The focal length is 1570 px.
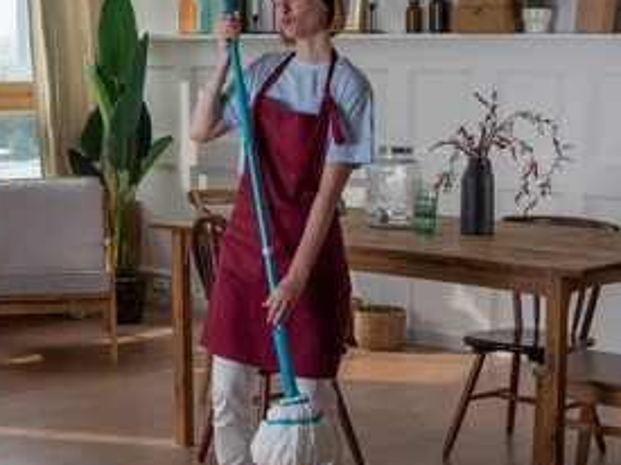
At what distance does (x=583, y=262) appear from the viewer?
14.2 ft

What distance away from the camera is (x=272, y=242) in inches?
160

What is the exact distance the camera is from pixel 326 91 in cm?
400

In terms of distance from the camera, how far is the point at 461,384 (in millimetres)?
6214

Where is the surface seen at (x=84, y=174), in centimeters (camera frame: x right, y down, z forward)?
(-108, -27, 756)

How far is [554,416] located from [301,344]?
756mm

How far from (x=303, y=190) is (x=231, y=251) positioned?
0.26 meters

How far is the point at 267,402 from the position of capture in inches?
191

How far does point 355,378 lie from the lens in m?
6.31

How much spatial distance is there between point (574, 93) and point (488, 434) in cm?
173

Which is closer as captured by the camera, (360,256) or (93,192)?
(360,256)

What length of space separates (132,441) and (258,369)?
3.98 feet

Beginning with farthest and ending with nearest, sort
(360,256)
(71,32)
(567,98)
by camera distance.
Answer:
1. (71,32)
2. (567,98)
3. (360,256)

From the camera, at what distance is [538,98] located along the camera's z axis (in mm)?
6603

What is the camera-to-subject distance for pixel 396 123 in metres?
7.08

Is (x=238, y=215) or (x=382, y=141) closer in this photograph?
(x=238, y=215)

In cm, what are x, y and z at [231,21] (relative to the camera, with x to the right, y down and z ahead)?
(-20, -54, 404)

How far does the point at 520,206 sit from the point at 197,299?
6.59 ft

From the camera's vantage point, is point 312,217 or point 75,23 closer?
point 312,217

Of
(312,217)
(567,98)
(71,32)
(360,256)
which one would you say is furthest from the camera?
(71,32)

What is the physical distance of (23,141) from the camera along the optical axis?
795 cm

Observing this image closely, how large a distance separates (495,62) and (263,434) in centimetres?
316

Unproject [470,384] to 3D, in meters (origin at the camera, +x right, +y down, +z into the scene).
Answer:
(0.52, 0.49, 5.05)
